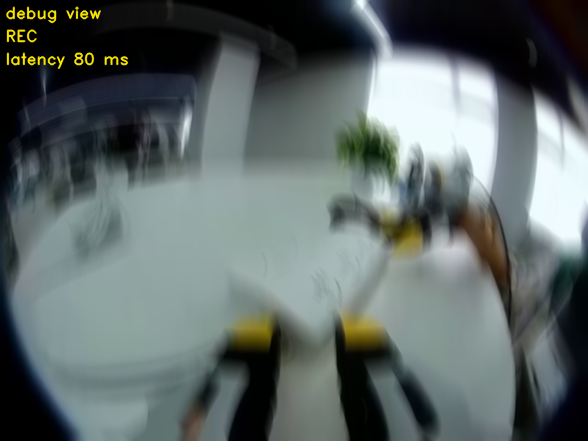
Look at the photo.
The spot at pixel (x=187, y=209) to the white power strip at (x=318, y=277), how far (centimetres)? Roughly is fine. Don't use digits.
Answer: Thirty-two centimetres
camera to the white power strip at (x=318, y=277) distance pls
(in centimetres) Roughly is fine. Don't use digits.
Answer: Fifteen centimetres
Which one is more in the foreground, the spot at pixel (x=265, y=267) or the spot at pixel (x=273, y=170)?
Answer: The spot at pixel (x=265, y=267)
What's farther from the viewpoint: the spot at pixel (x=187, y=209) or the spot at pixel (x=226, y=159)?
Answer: The spot at pixel (x=226, y=159)
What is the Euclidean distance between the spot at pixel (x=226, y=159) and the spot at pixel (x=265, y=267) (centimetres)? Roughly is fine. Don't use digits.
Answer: Two hundred seventy-nine centimetres
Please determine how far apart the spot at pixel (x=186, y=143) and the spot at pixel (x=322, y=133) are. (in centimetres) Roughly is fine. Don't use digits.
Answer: Two hundred seven centimetres
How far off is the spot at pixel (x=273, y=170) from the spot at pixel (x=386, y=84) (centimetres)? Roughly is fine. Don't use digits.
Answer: Two hundred ten centimetres
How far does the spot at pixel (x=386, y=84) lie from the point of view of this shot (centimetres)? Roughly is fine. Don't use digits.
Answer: One hundred eighty centimetres
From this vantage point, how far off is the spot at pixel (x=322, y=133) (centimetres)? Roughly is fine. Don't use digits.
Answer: Two hundred fifty-four centimetres
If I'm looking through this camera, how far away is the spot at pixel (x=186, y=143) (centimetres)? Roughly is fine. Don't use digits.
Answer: Two hundred thirty-eight centimetres
